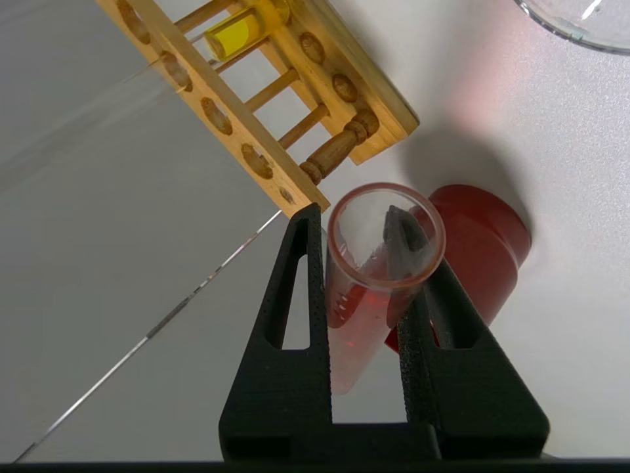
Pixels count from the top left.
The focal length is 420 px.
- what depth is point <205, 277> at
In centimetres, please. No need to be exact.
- It's about 41 cm away.
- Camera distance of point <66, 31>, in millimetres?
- Somewhere near 381 mm.
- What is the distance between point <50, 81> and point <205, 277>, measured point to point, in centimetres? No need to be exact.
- Around 22 cm.
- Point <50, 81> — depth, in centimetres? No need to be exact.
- The camera is 37 cm from point <50, 81>.
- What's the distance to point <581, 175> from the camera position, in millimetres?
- Roughly 199 mm from the viewpoint.
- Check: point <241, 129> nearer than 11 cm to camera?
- No.
